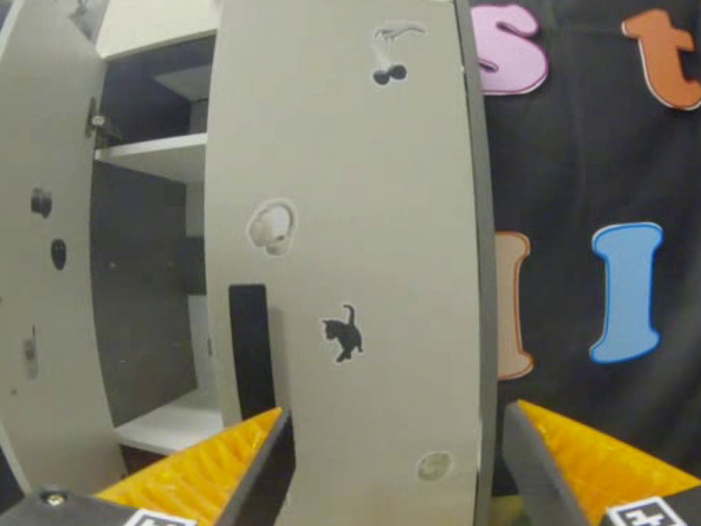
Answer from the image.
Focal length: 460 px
Camera distance of the spot at column 525, row 136? [centimetres] Reply in plain English. -> The camera is separated from the spot at column 525, row 136 by 73.7 cm.
Camera distance of the spot at column 72, row 414? [centimetres] Reply in plain English. -> The camera is separated from the spot at column 72, row 414 by 44.7 cm.
Camera distance of the black handle at column 249, row 350? [centimetres] Reply in plain English. -> The camera is separated from the black handle at column 249, row 350 by 36.2 cm.
Camera distance of the spot at column 149, row 53? [centimetres] Reply in plain English. -> The camera is separated from the spot at column 149, row 53 by 49.9 cm.
Camera distance of the spot at column 354, row 47? [centimetres] Reply in plain English. -> The camera is separated from the spot at column 354, row 47 by 37.2 cm.
Camera distance of the spot at column 517, row 131? [centimetres] Reply in plain English. -> The camera is separated from the spot at column 517, row 131 by 73.7 cm.
